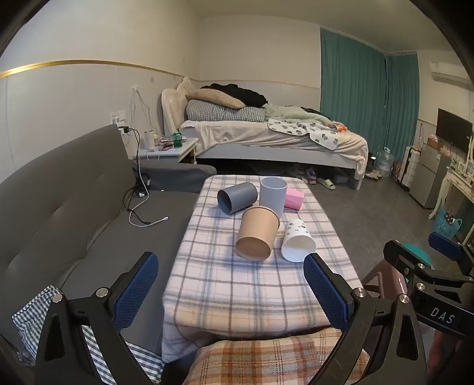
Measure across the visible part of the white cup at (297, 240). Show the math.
Real size ≈ 6.8 cm
Edge pixels: (280, 250), (310, 233)
Apparent size = √((310 − 280)² + (250 − 233)²) = 34 px
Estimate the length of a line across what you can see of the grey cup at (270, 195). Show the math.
Real size ≈ 6.8 cm
Edge pixels: (259, 194), (285, 198)
Apparent size = √((285 − 259)² + (198 − 194)²) = 26 px
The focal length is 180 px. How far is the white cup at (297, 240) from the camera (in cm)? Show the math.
Depth = focal length × real size ÷ apparent size = 180 × 6.8 ÷ 34 = 36.0 cm
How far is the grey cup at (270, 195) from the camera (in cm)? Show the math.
Depth = focal length × real size ÷ apparent size = 180 × 6.8 ÷ 26 = 47.1 cm
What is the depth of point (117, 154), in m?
0.85
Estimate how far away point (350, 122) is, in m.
2.63
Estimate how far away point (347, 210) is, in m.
1.39
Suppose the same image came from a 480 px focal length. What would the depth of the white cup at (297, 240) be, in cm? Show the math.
Depth = focal length × real size ÷ apparent size = 480 × 6.8 ÷ 34 = 96.0 cm
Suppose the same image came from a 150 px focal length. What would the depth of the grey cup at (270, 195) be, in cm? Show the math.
Depth = focal length × real size ÷ apparent size = 150 × 6.8 ÷ 26 = 39.2 cm
